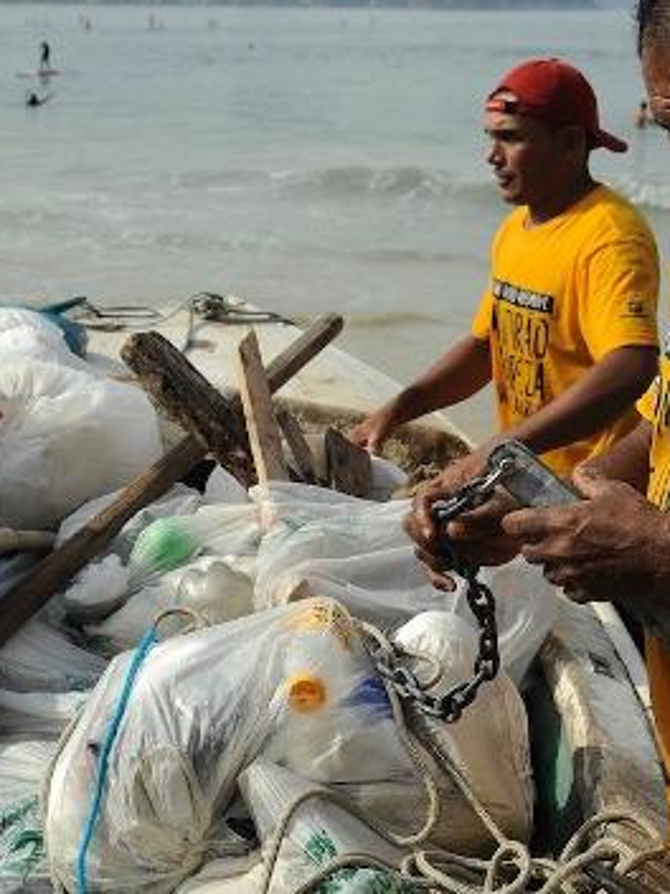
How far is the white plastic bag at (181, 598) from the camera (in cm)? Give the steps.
Endpoints: (89, 628), (254, 581)
Actual size ~ 36.4 cm
Size in the image = sqrt((254 - 89)**2 + (628 - 581)**2) = 172 px
Focal length ~ 1300 px
Depth = focal length * actual size / size in the image = 1300 * 36.4 / 172 = 275.1 cm
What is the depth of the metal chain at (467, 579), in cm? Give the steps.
Endpoints: (506, 448), (407, 703)
Actual size ~ 36.9 cm
Size in the image = sqrt((506 - 407)**2 + (703 - 448)**2) = 274 px
Depth = focal length * actual size / size in the image = 1300 * 36.9 / 274 = 175.1 cm
